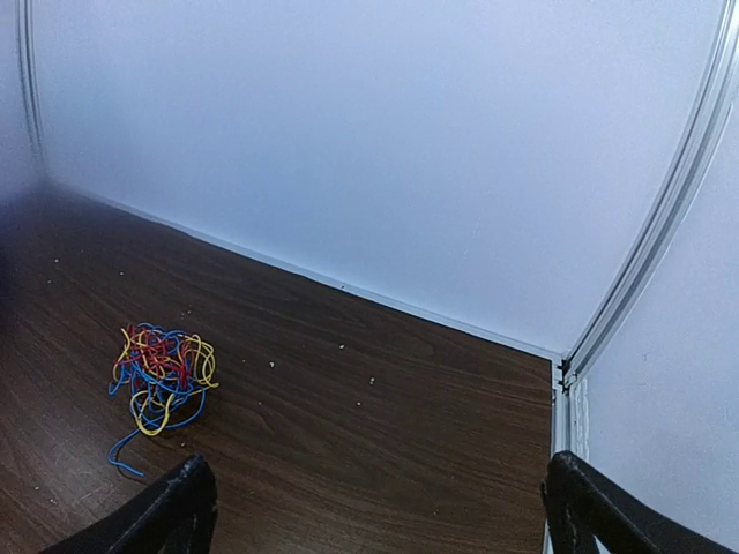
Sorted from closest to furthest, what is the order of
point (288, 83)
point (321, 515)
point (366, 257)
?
point (321, 515) < point (288, 83) < point (366, 257)

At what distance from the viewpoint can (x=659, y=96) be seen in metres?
0.31

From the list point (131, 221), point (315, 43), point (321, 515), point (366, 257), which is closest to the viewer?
point (321, 515)

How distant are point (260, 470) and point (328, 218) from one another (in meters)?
0.34

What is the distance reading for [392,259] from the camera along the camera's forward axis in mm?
530

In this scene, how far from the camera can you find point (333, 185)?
0.50 m

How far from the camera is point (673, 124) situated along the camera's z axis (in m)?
0.32

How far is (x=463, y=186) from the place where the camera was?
447mm

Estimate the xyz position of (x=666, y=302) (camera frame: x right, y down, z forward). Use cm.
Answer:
(31.1, 3.0, 33.7)

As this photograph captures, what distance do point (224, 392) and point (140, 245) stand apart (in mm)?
325

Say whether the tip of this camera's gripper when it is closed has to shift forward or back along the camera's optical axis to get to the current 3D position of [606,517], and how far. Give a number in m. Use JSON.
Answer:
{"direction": "back", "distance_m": 0.031}

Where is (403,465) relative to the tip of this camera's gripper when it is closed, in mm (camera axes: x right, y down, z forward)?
(26, 130, 255)

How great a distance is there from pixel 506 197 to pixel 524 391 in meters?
0.24

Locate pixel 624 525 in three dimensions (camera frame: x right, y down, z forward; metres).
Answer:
(0.049, 0.049, 0.055)

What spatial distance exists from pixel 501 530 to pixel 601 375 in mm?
249

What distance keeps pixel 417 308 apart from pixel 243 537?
0.37 meters

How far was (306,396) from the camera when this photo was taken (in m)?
0.40

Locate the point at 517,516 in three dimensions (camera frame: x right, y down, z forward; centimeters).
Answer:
(13.7, 23.2, 31.0)

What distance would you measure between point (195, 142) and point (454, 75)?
391mm

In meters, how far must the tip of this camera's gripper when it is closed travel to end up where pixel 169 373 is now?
0.31

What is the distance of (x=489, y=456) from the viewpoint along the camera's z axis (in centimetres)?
36.5

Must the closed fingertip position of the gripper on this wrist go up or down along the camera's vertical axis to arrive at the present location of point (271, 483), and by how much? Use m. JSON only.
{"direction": "down", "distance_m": 0.133}

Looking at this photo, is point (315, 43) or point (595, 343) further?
point (595, 343)

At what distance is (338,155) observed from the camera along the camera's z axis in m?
0.48

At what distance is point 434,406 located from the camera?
0.41 m

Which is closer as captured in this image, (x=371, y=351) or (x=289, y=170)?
(x=371, y=351)

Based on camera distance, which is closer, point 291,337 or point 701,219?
point 701,219
